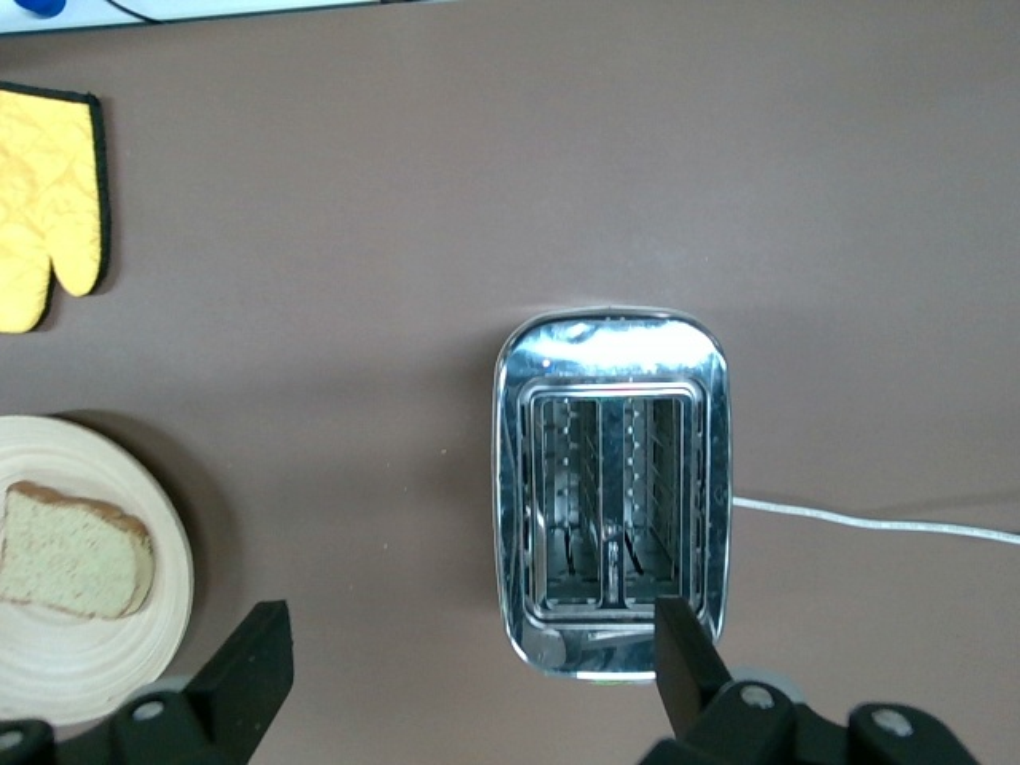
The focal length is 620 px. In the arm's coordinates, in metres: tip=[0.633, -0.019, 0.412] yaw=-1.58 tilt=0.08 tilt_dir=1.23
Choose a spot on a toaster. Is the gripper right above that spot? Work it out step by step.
Toaster: at (614, 486)
Where the gripper would land: (520, 445)
Error right in the picture: about 0.060 m
Error up in the picture: about -0.028 m
Picture right, in the arm's axes = (cos(yaw), sin(yaw)) = (cos(-1.58), sin(-1.58)) = (-0.009, -1.000)
Picture up, in the arm's axes = (-sin(yaw), cos(yaw)) = (1.000, -0.009)
Move = error right * picture right + error up * picture up = 0.060 * (-0.009, -1.000) + (-0.028) * (1.000, -0.009) = (-0.029, -0.060) m
Target = tip + move = (0.633, -0.019) + (-0.029, -0.060) = (0.604, -0.079) m
Distance to move = sqrt((-0.029)^2 + (-0.060)^2) = 0.067 m
Lined up (within 0.02 m)? 0.067 >= 0.02, so no
